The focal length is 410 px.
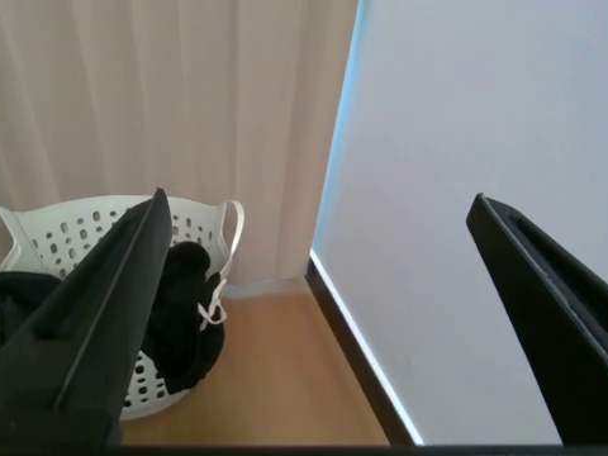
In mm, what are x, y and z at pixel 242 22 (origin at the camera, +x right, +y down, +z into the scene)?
(-111, -368, 732)

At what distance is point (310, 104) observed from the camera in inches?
34.76

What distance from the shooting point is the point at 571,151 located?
0.462 meters

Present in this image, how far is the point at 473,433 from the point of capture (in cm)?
64.9

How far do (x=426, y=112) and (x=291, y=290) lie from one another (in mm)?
670

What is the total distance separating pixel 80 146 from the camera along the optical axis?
78.5cm

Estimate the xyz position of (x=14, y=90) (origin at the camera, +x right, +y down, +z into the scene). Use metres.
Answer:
(-0.488, -0.232, 0.672)

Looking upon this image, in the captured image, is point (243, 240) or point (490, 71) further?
point (243, 240)

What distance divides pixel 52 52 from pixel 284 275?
0.758 meters

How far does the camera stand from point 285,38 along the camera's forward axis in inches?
30.84

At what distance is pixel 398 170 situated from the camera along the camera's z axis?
30.04 inches

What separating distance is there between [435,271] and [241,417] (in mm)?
504

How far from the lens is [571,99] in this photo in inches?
18.00

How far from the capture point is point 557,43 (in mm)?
467

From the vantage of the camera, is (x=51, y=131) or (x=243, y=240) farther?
(x=243, y=240)

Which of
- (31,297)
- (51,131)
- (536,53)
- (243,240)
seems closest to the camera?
(536,53)

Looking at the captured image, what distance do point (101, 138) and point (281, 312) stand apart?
2.025 ft

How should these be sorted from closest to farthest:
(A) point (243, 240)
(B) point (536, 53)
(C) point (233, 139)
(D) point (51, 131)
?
(B) point (536, 53)
(D) point (51, 131)
(C) point (233, 139)
(A) point (243, 240)

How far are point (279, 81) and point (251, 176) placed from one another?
0.717ft

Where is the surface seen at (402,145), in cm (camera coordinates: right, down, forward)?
(17.3, -14.8, 74.3)

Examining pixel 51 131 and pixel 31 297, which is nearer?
pixel 31 297

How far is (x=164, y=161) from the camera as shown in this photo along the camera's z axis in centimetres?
86.0

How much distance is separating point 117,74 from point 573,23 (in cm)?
68.3
